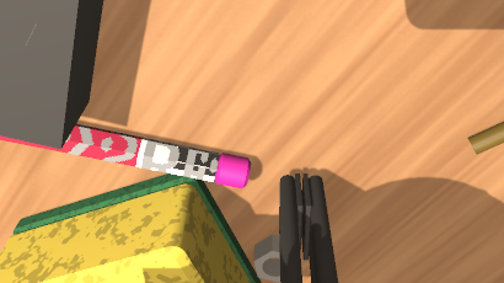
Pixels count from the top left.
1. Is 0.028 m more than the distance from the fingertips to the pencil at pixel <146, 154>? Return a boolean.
False
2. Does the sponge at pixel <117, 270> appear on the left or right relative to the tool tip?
left
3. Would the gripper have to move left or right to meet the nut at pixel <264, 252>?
left
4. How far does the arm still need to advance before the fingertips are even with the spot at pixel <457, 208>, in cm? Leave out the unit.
0.6
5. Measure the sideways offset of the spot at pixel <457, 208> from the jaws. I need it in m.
right 0.049
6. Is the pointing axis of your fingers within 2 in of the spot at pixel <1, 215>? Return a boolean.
False
